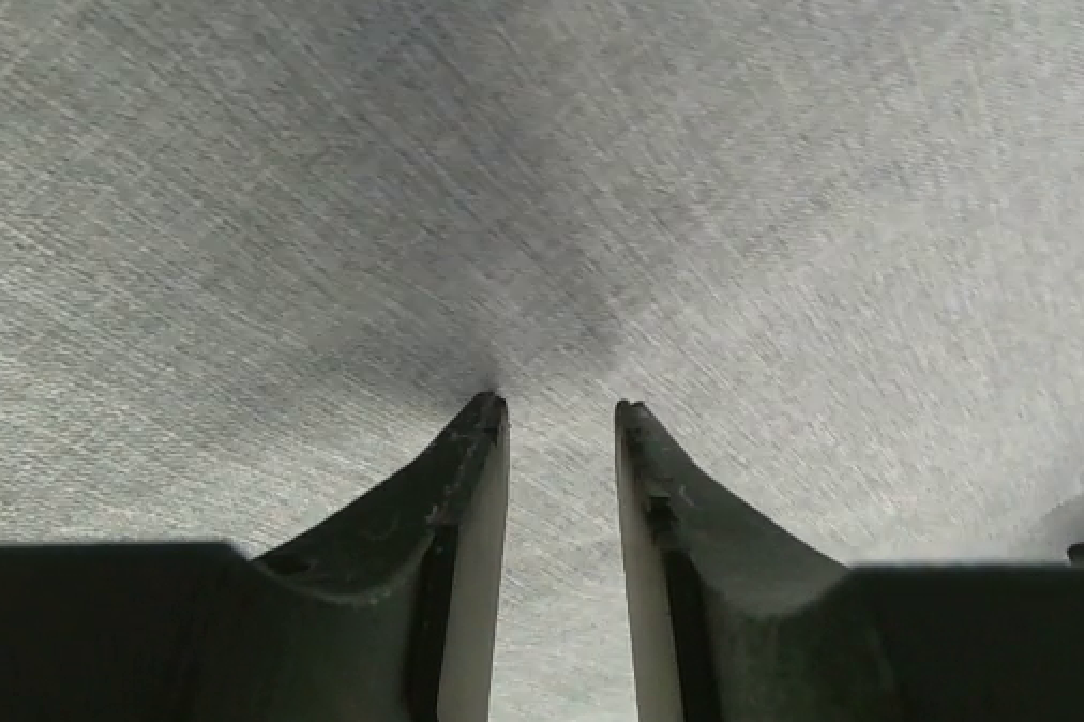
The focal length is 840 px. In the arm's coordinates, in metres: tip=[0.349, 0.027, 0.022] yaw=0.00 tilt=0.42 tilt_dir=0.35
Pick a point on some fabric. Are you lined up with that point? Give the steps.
Fabric: at (810, 121)
Spot straight below the gripper: (539, 367)
Error right in the image ~ 0.051 m
Error up in the image ~ 0.042 m
Image right, in the arm's axes = (cos(yaw), sin(yaw)) = (cos(0.00), sin(0.00)) = (1.000, 0.000)
Image up, in the arm's axes = (-sin(yaw), cos(yaw)) = (0.000, 1.000)
Move = error right * image right + error up * image up = 0.051 * (1.000, 0.000) + 0.042 * (0.000, 1.000) = (0.051, 0.042) m
Target = tip + move = (0.349, 0.027) + (0.051, 0.042) = (0.400, 0.069) m
Length of the move = sqrt(0.051**2 + 0.042**2) = 0.066 m
Lined up (within 0.02 m)? 0.066 >= 0.02, so no
